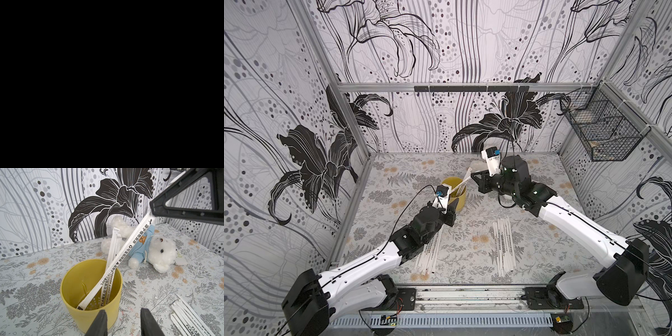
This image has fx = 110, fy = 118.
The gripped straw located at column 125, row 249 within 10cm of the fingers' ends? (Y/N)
Y

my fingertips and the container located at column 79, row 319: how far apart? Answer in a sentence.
I'd put it at 13.7cm.

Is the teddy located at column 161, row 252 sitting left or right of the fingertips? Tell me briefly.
Easy: right.

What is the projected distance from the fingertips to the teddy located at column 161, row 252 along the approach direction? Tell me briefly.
About 30.6cm.

